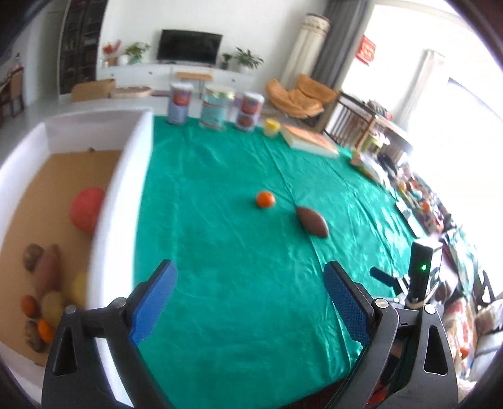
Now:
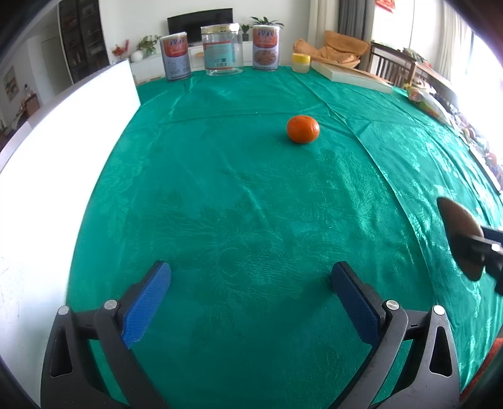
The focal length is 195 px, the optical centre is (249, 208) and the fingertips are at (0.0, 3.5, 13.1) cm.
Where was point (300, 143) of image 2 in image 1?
[262, 208]
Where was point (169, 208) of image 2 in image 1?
[196, 238]
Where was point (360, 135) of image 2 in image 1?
[298, 202]
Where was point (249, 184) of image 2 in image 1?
[237, 229]
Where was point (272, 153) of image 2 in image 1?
[247, 213]
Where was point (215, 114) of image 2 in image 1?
[212, 176]
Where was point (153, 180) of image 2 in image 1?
[186, 221]
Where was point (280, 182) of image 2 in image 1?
[252, 230]
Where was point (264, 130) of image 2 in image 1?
[242, 195]
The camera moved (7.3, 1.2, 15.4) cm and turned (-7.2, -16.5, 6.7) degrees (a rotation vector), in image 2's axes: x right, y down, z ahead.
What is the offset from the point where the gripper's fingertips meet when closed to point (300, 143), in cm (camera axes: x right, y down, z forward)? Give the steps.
Match in image 1: (262, 208)
Lens distortion: too large to triangulate
Depth by eye ~ 19.0 cm
Right of the camera ~ 5.3 cm
Down from the camera ~ -6.7 cm
From the fingertips = (right, down, depth) - fingertips = (5.3, -6.7, 19.0) - (0.0, 3.5, 13.1) = (5.3, -10.2, 5.9) cm
Between the fingers? no
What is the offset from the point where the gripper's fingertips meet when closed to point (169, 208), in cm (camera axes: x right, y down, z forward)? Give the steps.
Match in image 1: (196, 238)
Lens distortion: small
Corrected for the turn = (196, 238) rotated by (7.2, 16.5, -6.7) degrees = (256, 215)
Parallax in x = 256 - 169 = 87 px
Pixels from centre = 256 - 249 = 7 px
Depth = (focal length * move right - pixels from centre * move ahead) / parallax = (195 * 7.3 - 7 * 15.4) / 87 = (1423.5 - 107.8) / 87 = 1315.7 / 87 = 15.1 cm
Right of the camera ~ -6.5 cm
Down from the camera ~ 0.0 cm
From the fingertips = (right, down, depth) - fingertips = (-6.5, 0.0, 15.1) - (0.0, 3.5, 13.1) = (-6.5, -3.5, 2.0) cm
Between the fingers? no
